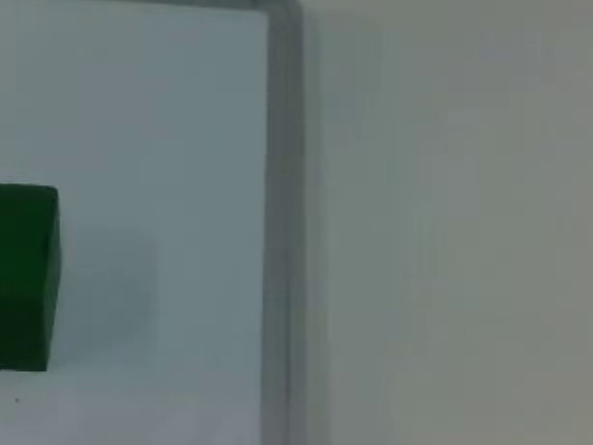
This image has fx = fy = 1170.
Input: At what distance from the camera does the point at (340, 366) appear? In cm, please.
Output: approx. 44.5 centimetres
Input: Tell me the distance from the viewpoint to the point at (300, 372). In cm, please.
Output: approx. 43.9 centimetres
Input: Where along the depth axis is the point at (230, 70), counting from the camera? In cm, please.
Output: approx. 54.3 centimetres
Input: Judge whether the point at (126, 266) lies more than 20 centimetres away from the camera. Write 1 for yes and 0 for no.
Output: 1
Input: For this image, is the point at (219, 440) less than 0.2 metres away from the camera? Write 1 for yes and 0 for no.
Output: 0
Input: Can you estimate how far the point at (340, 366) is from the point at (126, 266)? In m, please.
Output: approx. 0.093 metres
